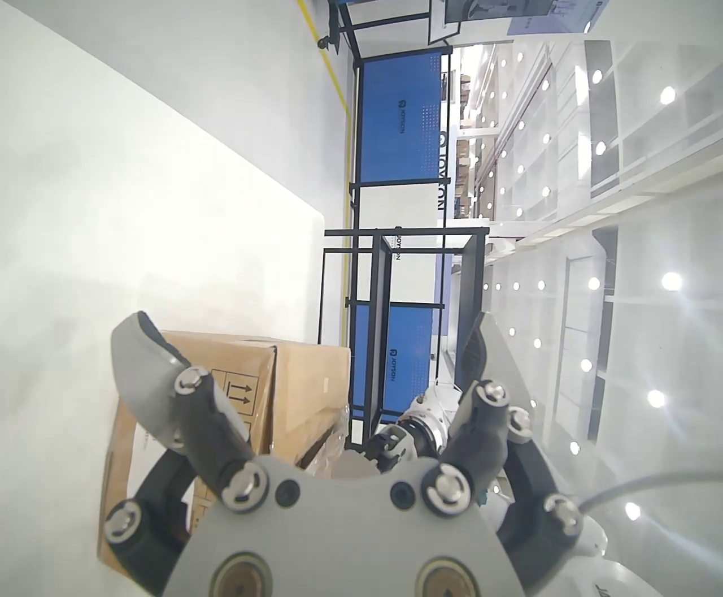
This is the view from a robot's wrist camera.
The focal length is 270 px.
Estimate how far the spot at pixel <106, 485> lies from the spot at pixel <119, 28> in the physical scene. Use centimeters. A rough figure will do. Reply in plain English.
Between the spot at pixel <119, 28> and the spot at pixel <106, 485>, the distance is 121 centimeters.
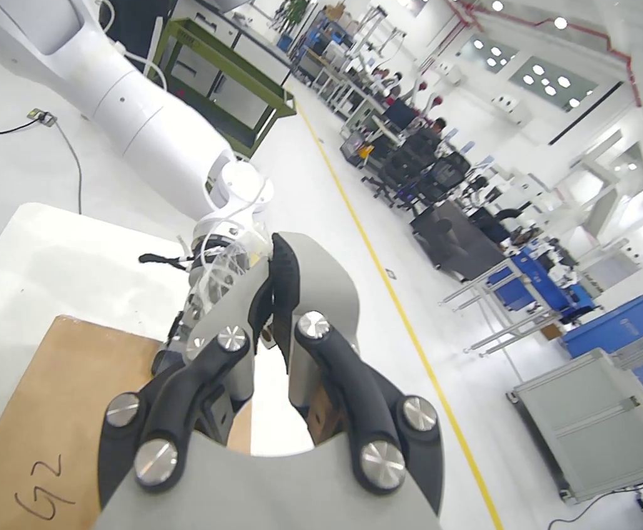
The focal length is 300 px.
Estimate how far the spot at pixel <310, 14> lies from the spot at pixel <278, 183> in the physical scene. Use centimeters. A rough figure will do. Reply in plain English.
Between the spot at pixel <278, 183> and the spot at pixel <310, 14>, the distance is 425 centimeters.
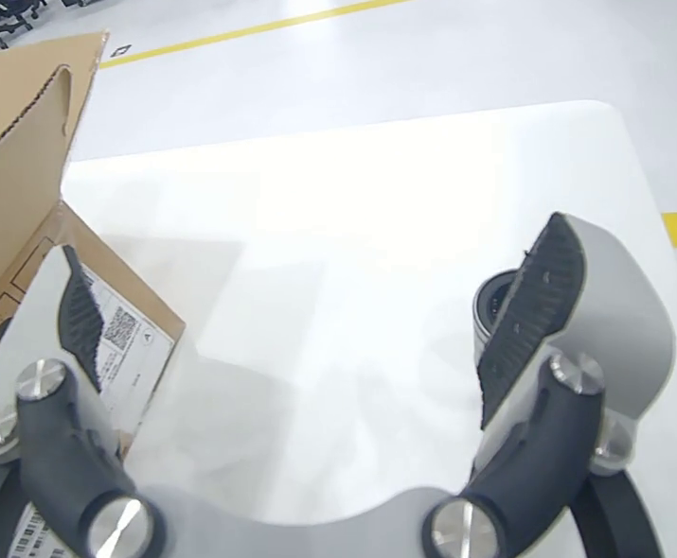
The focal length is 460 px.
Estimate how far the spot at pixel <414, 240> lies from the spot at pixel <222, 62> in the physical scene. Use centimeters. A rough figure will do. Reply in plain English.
Between the spot at pixel <222, 62> and the spot at pixel <414, 240>, the distance is 203 centimeters.
